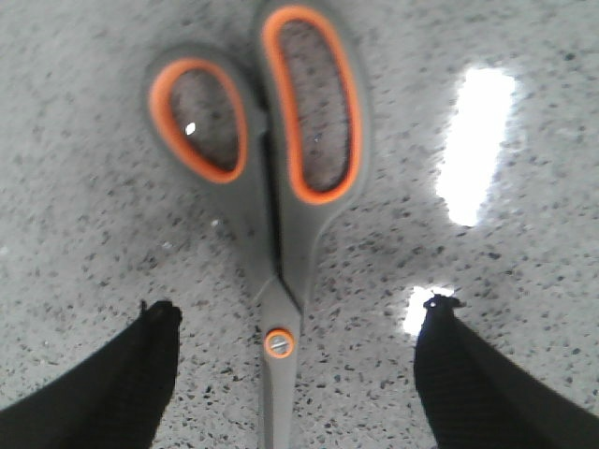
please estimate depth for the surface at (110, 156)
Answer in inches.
6.8 in
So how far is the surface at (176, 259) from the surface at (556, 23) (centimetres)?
15.2 cm
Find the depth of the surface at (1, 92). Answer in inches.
6.9 in
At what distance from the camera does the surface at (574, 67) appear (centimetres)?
14.7 cm
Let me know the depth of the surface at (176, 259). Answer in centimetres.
17.7 cm
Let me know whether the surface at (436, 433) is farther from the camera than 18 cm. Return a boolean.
false
